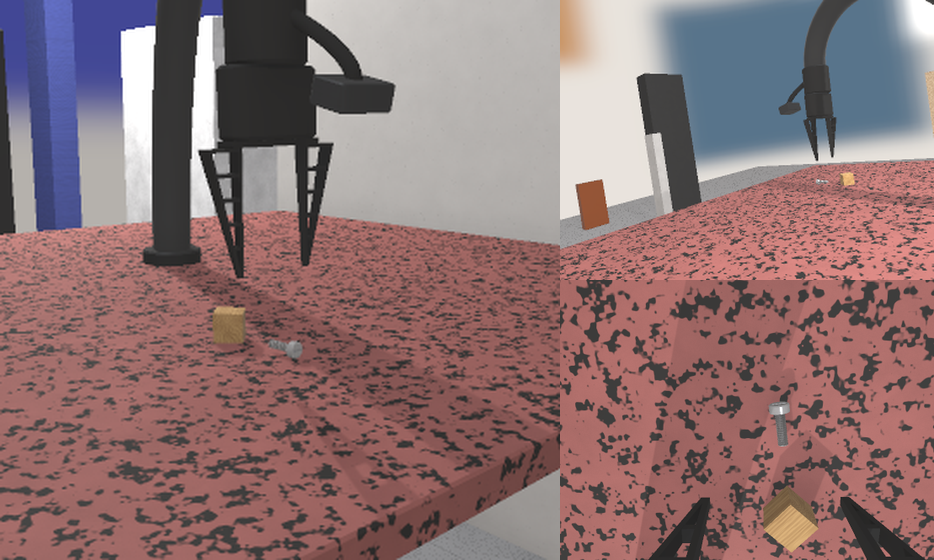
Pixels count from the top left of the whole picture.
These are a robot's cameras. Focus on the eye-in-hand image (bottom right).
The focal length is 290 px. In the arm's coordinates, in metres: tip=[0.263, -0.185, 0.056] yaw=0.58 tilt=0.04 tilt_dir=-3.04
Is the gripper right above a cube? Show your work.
Cube: at (789, 519)
Spot straight below the gripper: (770, 452)
Offset right in the picture: about 0.014 m
Offset up in the picture: about -0.040 m
Picture right, in the arm's axes = (cos(yaw), sin(yaw)) = (cos(0.58), sin(0.58)) = (0.836, 0.548)
Picture up, in the arm's axes = (-sin(yaw), cos(yaw)) = (-0.548, 0.836)
Move = offset right * picture right + offset up * picture up = 0.014 * (0.836, 0.548) + (-0.040) * (-0.548, 0.836) = (0.034, -0.026) m
New position = tip + move = (0.263, -0.185) + (0.034, -0.026) = (0.297, -0.211) m
Distance to move = sqrt(0.034^2 + (-0.026)^2) = 0.043 m
Lined up (within 0.02 m)? 0.043 >= 0.02, so no
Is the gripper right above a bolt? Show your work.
Bolt: at (780, 420)
Spot straight below the gripper: (770, 452)
Offset right in the picture: about 0.007 m
Offset up in the picture: about 0.029 m
Picture right, in the arm's axes = (cos(yaw), sin(yaw)) = (cos(0.58), sin(0.58)) = (0.836, 0.548)
Picture up, in the arm's axes = (-sin(yaw), cos(yaw)) = (-0.548, 0.836)
Move = offset right * picture right + offset up * picture up = 0.007 * (0.836, 0.548) + 0.029 * (-0.548, 0.836) = (-0.010, 0.028) m
New position = tip + move = (0.263, -0.185) + (-0.010, 0.028) = (0.253, -0.157) m
Distance to move = sqrt((-0.010)^2 + 0.028^2) = 0.030 m
Lined up (within 0.02 m)? 0.030 >= 0.02, so no
